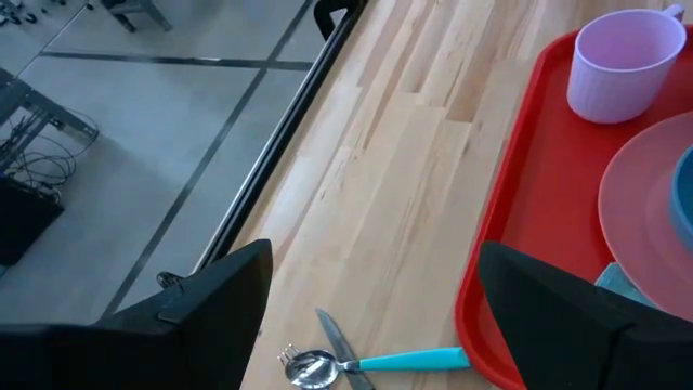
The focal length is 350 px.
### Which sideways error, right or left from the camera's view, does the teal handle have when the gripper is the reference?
right

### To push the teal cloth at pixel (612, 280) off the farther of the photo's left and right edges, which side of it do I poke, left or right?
right

